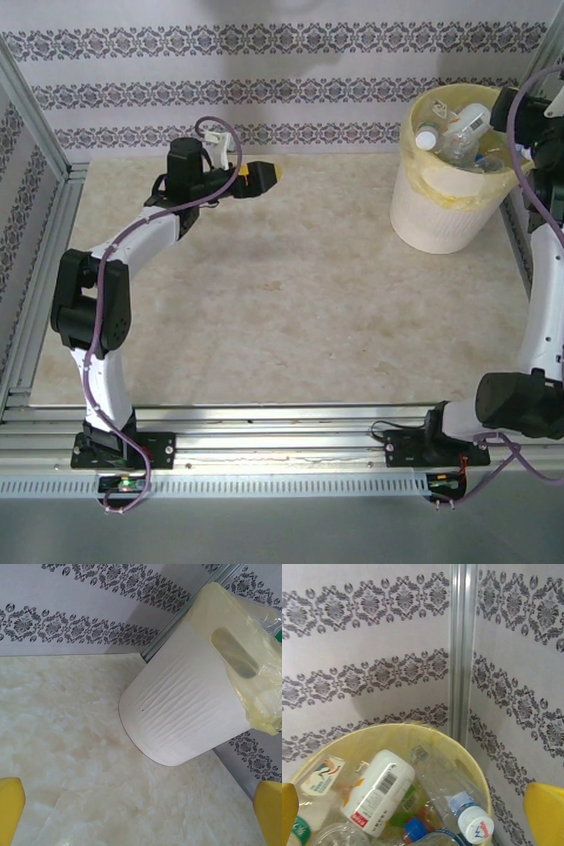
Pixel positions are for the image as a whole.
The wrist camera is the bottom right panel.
What's the depth to the plastic bottles at pixel 376,784? -> about 30.0 cm
The point at 305,647 is how far from the camera? -> about 39.1 cm
Tell me the distance from the viewpoint to the point at 419,834. -> about 30.8 cm
At what distance from the camera does the point at 289,762 appear? -> about 50.6 cm
depth of the point at 318,686 -> about 43.4 cm
Depth-wise, the point at 544,691 or the point at 354,708: which comes first? -> the point at 544,691
